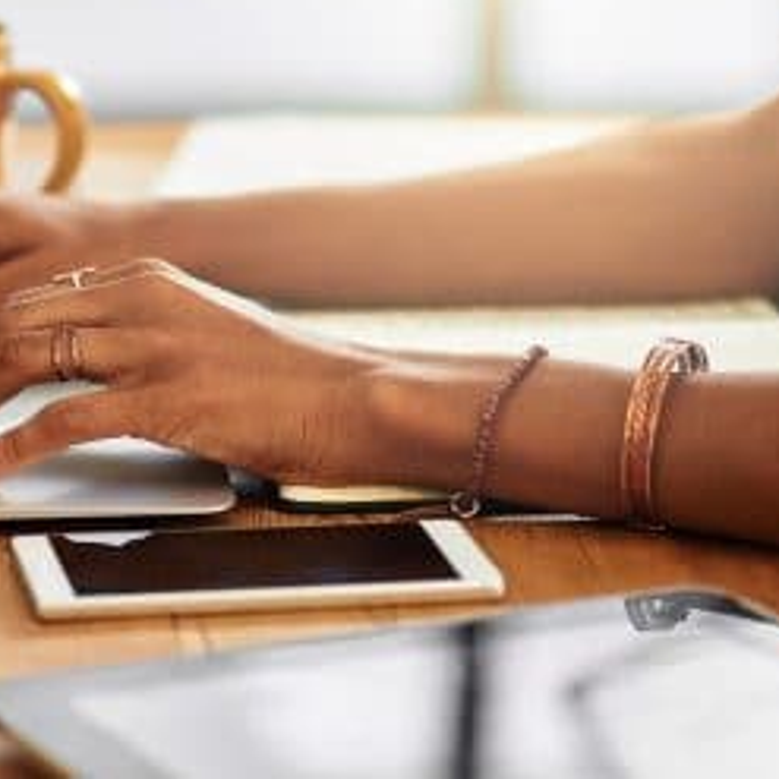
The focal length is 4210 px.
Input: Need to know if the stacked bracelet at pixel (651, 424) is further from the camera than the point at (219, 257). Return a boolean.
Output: false
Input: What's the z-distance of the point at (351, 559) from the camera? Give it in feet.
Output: 4.2 feet
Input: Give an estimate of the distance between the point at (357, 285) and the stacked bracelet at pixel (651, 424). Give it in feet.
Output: 0.9 feet
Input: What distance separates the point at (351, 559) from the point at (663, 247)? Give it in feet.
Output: 1.2 feet
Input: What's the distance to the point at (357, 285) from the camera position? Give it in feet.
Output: 5.2 feet
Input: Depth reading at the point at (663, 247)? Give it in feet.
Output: 5.2 feet
